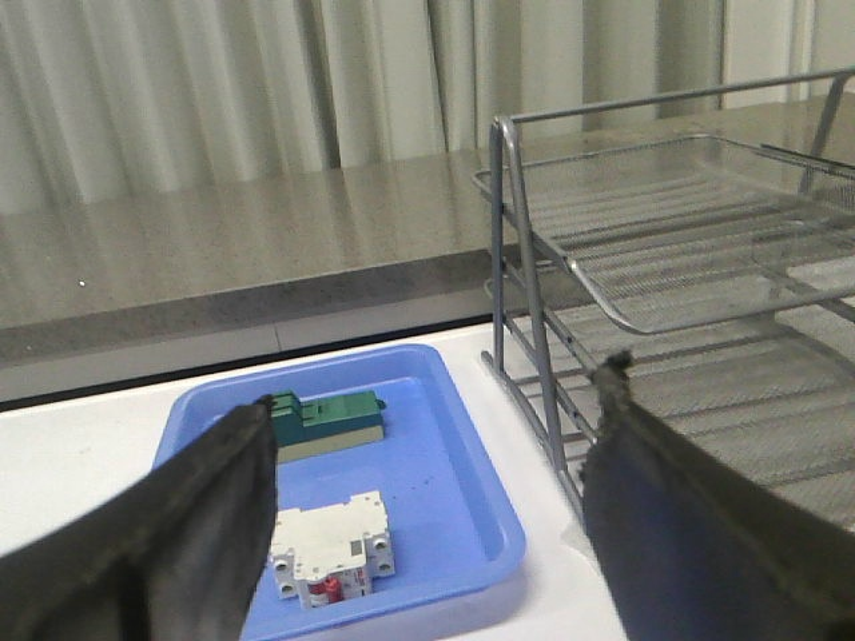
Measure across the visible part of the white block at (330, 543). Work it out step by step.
Actual size ≈ 6.3 cm
Opposite edges: (323, 508), (342, 600)
Size in pixels = √((342 - 323)² + (600 - 508)²) = 94 px
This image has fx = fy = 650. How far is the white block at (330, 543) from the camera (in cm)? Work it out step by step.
Distance from the camera = focal length × actual size / size in pixels = 650 × 6.3 / 94 = 43.6 cm
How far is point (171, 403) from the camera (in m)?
0.68
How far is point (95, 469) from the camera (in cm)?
59.4
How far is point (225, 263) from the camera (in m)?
0.80
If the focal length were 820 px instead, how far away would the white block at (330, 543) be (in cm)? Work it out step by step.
Distance from the camera = focal length × actual size / size in pixels = 820 × 6.3 / 94 = 55.0 cm
